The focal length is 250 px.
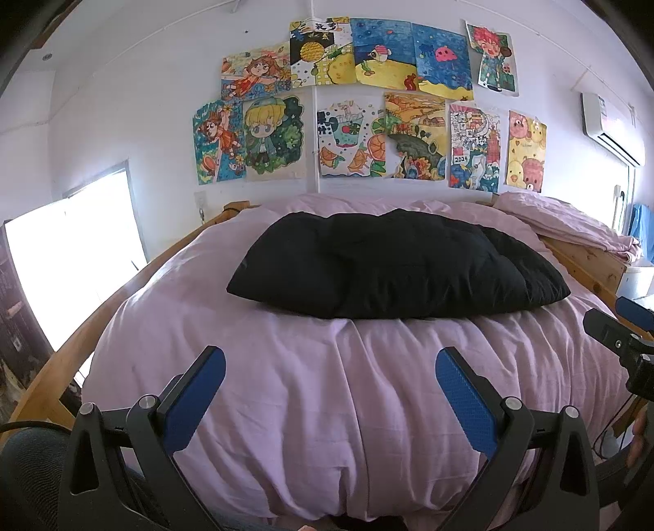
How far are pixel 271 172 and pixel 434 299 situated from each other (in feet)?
2.86

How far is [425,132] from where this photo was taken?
2.703 ft

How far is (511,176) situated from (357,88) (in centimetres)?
78.1

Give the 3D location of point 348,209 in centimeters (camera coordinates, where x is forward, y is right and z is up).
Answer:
(77.1, 6.5, 20.5)

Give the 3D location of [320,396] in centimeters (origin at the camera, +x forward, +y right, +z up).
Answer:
(23.2, -0.7, -12.4)

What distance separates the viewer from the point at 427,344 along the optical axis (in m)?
0.27

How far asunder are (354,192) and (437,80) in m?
0.61

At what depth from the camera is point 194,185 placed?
983mm

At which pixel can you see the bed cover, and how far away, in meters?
[327,409], 0.224 meters

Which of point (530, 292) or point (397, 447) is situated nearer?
point (397, 447)

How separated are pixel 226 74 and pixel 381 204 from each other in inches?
33.74

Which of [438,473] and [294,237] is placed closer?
[438,473]

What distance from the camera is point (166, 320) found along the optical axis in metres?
0.28

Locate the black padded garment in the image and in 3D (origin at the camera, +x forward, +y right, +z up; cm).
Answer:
(393, 266), at (29.8, 8.0, 1.0)

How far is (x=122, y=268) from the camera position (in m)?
1.12

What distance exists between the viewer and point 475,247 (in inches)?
12.53

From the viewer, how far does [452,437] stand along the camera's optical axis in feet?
0.62

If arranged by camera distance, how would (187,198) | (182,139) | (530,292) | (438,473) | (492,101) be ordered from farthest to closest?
(187,198), (182,139), (492,101), (530,292), (438,473)

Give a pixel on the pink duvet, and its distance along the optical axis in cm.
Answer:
[327,388], 23.7 cm

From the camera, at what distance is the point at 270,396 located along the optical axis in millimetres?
226
